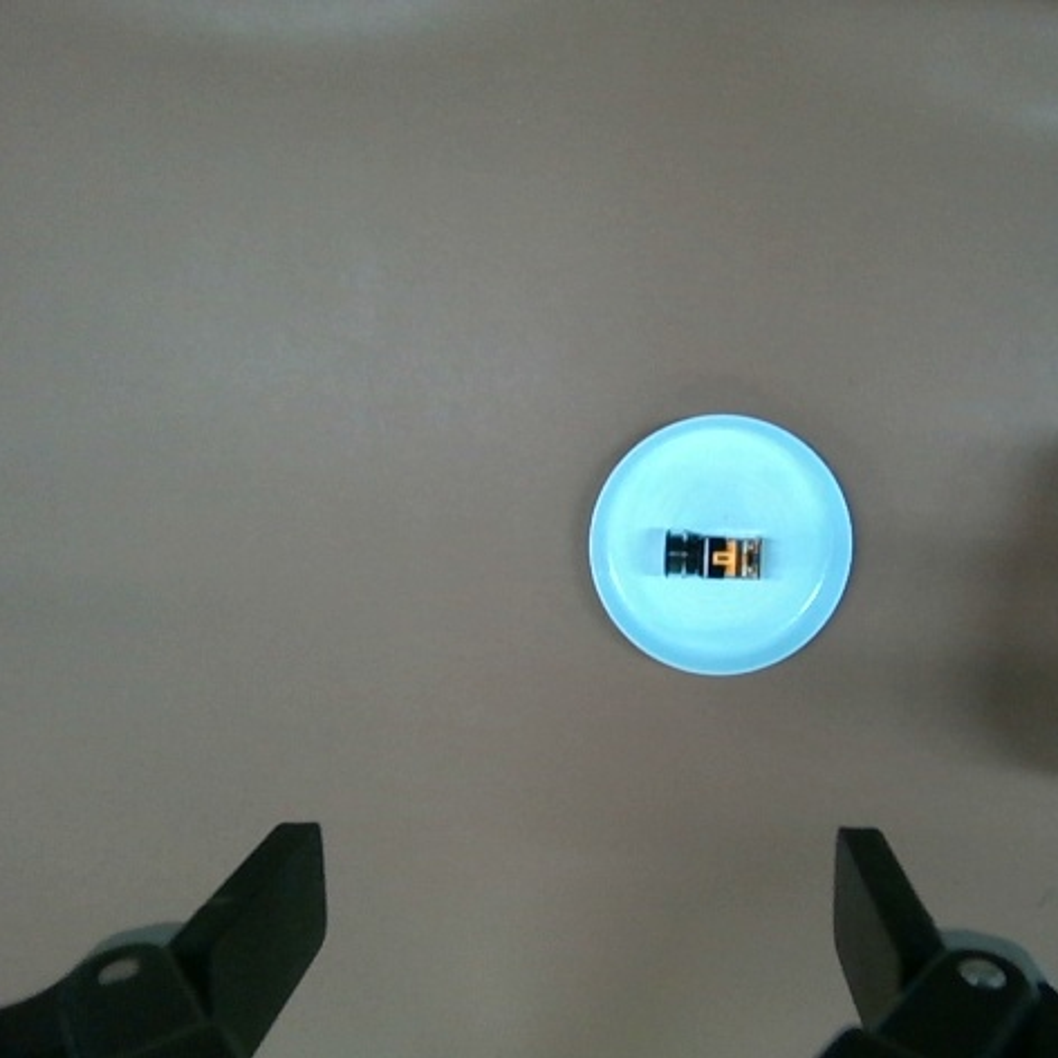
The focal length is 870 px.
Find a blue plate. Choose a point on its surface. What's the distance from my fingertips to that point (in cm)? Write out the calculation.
Where the fingertips would meet: pixel (580, 876), depth ~ 16.4 cm
Blue plate: pixel (729, 476), depth ~ 62.4 cm
Ahead = object depth - fingertip depth = 62.4 - 16.4 = 46.0 cm
Right of the fingertips ~ 7.8 cm
Down from the fingertips ~ -11.3 cm
Total distance = sqrt(ahead**2 + right**2 + down**2) = sqrt(46.0**2 + 7.8**2 + (-11.3)**2) = 48.0 cm
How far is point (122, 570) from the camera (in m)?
0.647
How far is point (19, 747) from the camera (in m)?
0.666
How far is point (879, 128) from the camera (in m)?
0.595
